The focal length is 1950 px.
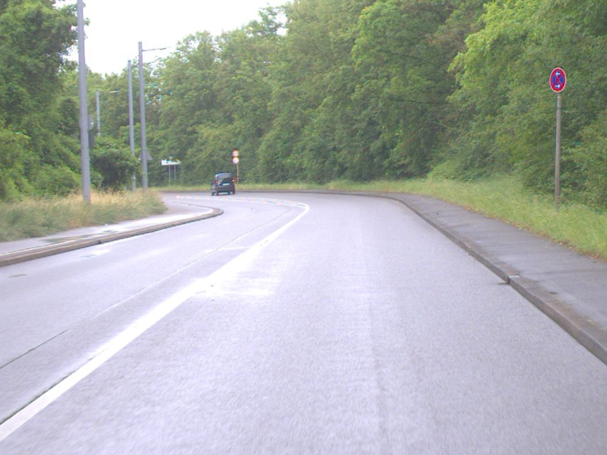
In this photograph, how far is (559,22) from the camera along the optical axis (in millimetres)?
52096

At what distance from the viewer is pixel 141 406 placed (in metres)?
12.1

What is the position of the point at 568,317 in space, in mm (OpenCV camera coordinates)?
(2399, 809, 17557)

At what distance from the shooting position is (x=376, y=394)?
40.9 feet

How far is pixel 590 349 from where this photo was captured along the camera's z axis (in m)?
14.9

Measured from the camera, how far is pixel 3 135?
5508 centimetres

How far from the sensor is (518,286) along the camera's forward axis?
72.9ft

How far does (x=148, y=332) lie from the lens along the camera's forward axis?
57.2 ft

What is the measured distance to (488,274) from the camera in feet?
81.2

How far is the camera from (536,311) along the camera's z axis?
1867 cm
